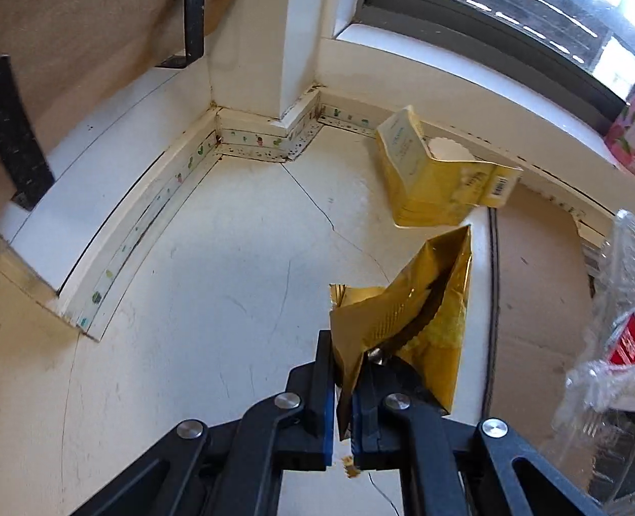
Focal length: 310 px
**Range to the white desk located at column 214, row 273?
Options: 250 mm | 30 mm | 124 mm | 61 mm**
250 mm

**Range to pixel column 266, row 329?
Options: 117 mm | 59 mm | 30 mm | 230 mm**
230 mm

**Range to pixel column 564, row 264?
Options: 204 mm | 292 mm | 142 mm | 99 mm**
292 mm

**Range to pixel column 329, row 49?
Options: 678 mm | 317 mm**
317 mm

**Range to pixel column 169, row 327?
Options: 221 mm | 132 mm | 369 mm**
221 mm

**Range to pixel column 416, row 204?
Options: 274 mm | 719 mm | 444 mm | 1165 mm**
274 mm

